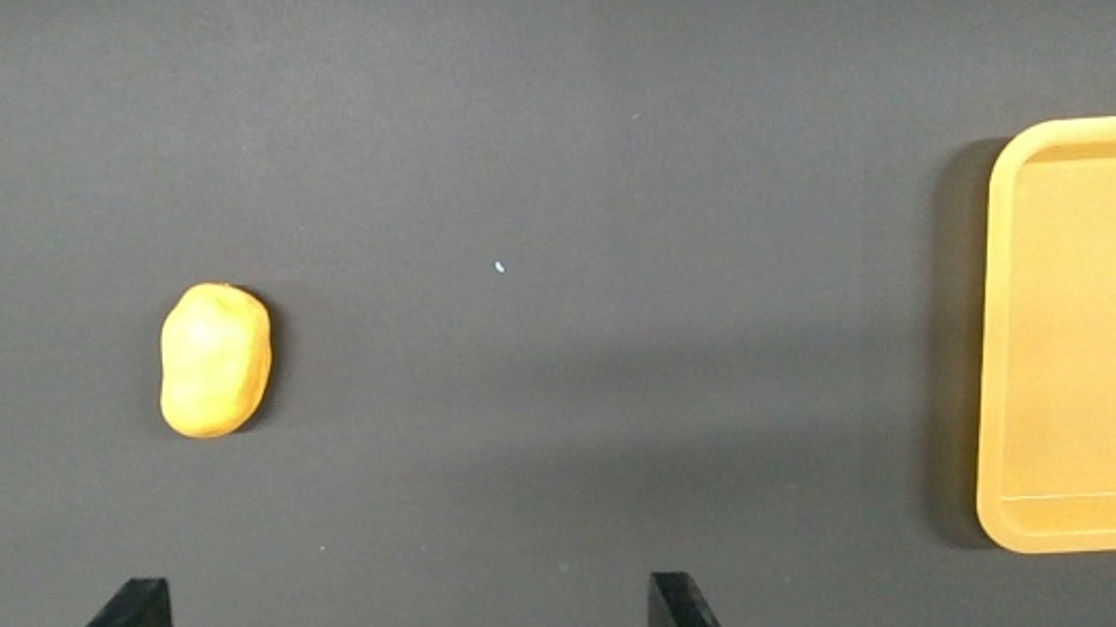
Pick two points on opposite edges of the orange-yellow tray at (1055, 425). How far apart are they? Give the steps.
Actual size ≈ 25.9 cm
Opposite edges: (1054, 123), (1054, 549)
Size in the image = 549 - 123 = 426 px
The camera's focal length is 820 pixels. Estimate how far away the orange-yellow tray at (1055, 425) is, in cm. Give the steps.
Distance = focal length · actual size / size in the image = 820 · 25.9 / 426 = 49.9 cm
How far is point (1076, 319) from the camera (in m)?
0.50
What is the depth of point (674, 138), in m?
0.50
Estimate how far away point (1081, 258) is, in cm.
49.8
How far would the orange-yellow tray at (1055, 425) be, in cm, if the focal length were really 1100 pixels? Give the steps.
Distance = focal length · actual size / size in the image = 1100 · 25.9 / 426 = 66.9 cm
